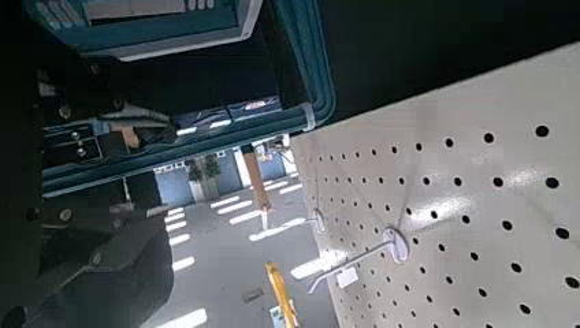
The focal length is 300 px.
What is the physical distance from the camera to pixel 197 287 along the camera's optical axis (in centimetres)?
370.5

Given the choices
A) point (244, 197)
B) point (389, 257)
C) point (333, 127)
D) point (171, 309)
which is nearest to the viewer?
point (389, 257)

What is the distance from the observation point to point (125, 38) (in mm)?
269

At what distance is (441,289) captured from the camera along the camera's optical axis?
0.844 ft

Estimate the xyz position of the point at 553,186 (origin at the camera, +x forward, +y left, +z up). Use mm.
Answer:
(161, -143, -10)

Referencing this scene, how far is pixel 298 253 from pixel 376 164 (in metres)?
3.92

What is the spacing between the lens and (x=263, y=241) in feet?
14.13

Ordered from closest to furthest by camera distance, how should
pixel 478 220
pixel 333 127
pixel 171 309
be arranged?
pixel 478 220 < pixel 333 127 < pixel 171 309

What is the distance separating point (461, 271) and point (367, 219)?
0.12m

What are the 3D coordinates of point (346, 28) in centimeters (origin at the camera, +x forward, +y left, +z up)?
(30.9, -5.7, 14.6)

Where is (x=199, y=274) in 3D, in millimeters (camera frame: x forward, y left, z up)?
(3886, 1219, -1404)

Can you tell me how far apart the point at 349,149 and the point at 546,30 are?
19.3 cm

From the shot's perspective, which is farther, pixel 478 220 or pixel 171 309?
pixel 171 309

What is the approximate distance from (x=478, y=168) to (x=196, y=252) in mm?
4465

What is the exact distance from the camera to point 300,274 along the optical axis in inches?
146.97

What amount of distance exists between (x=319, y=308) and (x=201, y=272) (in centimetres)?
161.2

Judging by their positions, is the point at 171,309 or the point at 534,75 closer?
the point at 534,75

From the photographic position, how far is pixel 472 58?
7.91 inches

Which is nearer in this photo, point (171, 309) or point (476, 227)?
point (476, 227)

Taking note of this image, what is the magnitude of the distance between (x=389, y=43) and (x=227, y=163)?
5182mm

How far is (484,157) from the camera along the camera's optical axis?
190 mm

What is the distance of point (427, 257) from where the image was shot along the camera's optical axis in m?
0.26

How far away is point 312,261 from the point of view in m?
3.89
